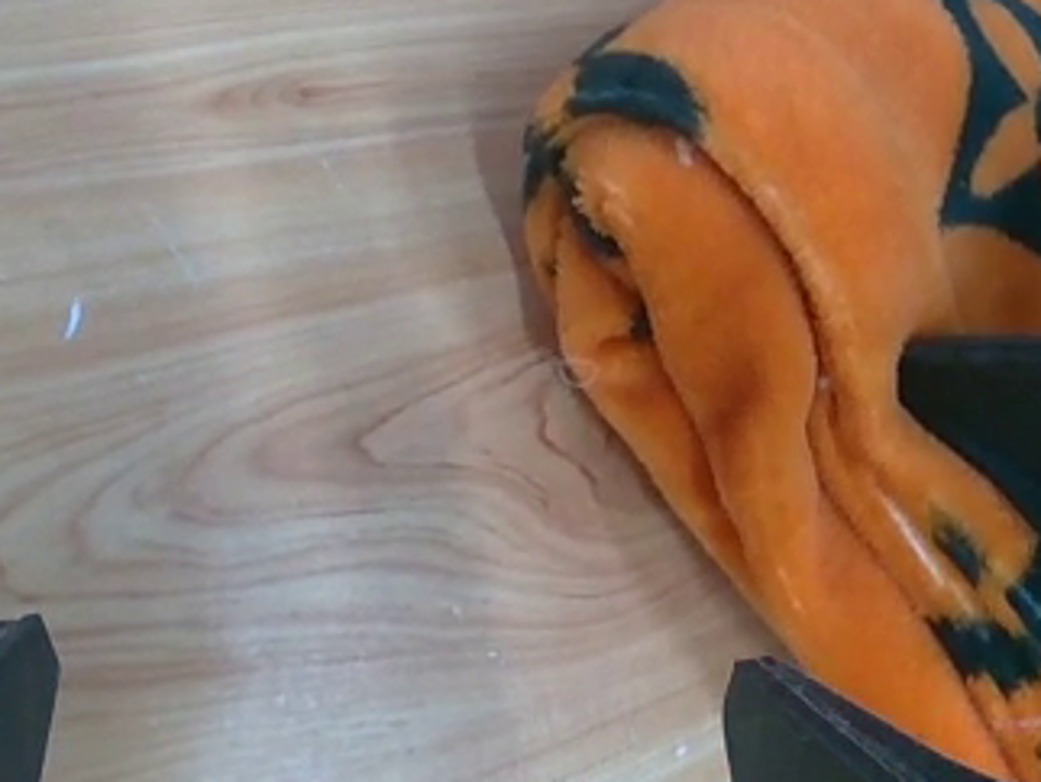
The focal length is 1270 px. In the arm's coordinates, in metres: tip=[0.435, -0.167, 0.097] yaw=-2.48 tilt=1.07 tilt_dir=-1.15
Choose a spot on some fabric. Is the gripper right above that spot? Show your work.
Fabric: pixel (858, 143)
Spot straight below the gripper: (203, 674)
Offset right in the picture ≈ 0.088 m
Offset up in the picture ≈ 0.089 m
Picture right, in the arm's axes = (cos(yaw), sin(yaw)) = (cos(-2.48), sin(-2.48)) = (-0.789, -0.614)
Picture up, in the arm's axes = (-sin(yaw), cos(yaw)) = (0.614, -0.789)
Move = offset right * picture right + offset up * picture up = 0.088 * (-0.789, -0.614) + 0.089 * (0.614, -0.789) = (-0.015, -0.124) m
Target = tip + move = (0.435, -0.167) + (-0.015, -0.124) = (0.420, -0.291) m
Distance to move = sqrt((-0.015)^2 + (-0.124)^2) = 0.125 m
Lined up (within 0.02 m)? 0.125 >= 0.02, so no
